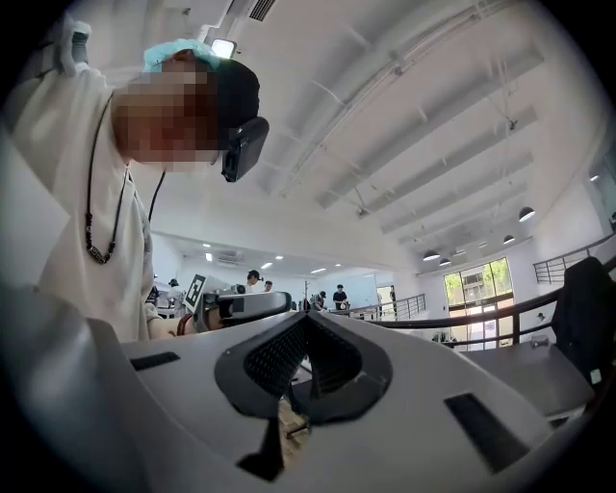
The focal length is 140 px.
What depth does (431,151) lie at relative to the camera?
67.37 inches

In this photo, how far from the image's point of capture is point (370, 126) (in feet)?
5.304

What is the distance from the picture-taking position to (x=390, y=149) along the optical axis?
1.873m

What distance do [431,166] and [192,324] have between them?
3.341 metres

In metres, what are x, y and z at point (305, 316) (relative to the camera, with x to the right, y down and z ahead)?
(-0.002, 0.052, 0.100)

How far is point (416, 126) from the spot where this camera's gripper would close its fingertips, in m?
2.710

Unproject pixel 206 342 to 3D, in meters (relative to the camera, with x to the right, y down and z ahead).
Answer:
(-0.055, 0.053, 0.060)

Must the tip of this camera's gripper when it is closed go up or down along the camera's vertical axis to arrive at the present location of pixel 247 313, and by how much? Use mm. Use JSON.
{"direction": "down", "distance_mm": 44}

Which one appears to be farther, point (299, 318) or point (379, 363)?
point (299, 318)

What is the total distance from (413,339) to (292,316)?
0.079 metres

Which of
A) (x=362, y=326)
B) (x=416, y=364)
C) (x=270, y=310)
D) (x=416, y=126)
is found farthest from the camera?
(x=416, y=126)

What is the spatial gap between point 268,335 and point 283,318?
0.075ft

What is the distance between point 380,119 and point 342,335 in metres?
2.460

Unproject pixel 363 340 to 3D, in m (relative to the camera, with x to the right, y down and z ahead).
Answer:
(0.030, 0.052, 0.068)

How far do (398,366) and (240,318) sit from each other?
205 mm

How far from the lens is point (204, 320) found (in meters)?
0.194

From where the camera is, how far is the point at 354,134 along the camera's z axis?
174.8cm

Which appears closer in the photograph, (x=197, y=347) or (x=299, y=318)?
(x=197, y=347)

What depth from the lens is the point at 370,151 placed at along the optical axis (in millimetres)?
1965

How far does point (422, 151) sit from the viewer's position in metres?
1.763

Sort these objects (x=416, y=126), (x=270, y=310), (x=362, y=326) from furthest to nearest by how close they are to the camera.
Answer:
(x=416, y=126) → (x=270, y=310) → (x=362, y=326)

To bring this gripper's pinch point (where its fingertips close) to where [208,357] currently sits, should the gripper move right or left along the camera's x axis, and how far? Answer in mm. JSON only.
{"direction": "left", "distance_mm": 39}

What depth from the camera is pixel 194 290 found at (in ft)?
0.720

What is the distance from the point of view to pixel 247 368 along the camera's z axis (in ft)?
0.174

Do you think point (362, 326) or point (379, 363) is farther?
point (362, 326)

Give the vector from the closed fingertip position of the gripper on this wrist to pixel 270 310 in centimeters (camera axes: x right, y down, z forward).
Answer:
(-4.3, 3.5, 7.4)
